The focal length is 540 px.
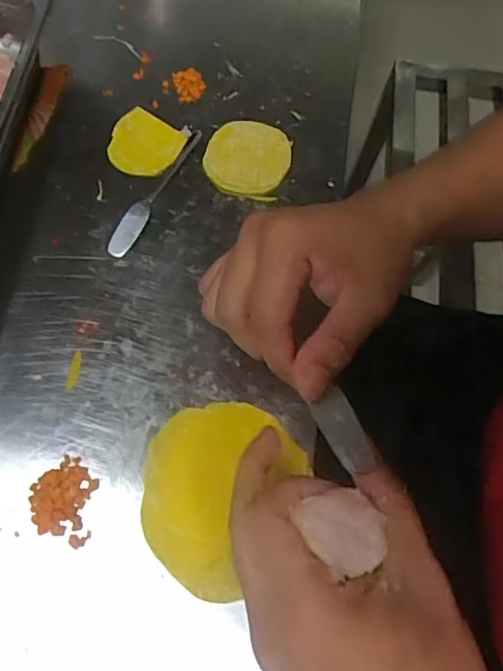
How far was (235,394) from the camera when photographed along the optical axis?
1.263ft

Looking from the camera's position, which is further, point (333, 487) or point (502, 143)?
point (502, 143)

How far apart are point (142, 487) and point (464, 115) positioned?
2.536 feet

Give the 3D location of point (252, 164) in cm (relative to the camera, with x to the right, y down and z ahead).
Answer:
(-0.1, -14.7, 45.0)

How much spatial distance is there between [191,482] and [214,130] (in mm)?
288

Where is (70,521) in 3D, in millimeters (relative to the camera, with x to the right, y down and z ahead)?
(-115, 111, 346)

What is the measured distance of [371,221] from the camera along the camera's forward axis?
29.4 centimetres

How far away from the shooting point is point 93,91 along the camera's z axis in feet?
1.507

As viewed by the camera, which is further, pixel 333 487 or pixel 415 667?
pixel 333 487

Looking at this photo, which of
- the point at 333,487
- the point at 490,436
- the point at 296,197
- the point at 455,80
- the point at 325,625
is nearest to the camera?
the point at 325,625

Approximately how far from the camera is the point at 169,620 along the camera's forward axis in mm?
340

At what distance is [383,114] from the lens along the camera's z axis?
0.867 meters

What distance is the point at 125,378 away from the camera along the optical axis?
0.381 m

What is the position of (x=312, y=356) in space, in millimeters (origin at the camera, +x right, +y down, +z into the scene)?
(25, 7, 260)

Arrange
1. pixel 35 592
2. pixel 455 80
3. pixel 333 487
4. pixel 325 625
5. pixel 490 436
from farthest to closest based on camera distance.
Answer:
pixel 455 80 > pixel 490 436 > pixel 35 592 > pixel 333 487 > pixel 325 625

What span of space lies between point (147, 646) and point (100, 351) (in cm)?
17.5

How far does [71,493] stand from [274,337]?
6.71 inches

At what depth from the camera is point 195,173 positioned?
0.446 meters

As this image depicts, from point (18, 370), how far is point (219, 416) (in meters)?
0.145

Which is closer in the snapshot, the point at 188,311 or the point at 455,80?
the point at 188,311

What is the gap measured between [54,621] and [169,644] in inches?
2.67

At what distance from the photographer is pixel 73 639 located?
333mm

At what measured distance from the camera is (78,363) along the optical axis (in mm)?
379
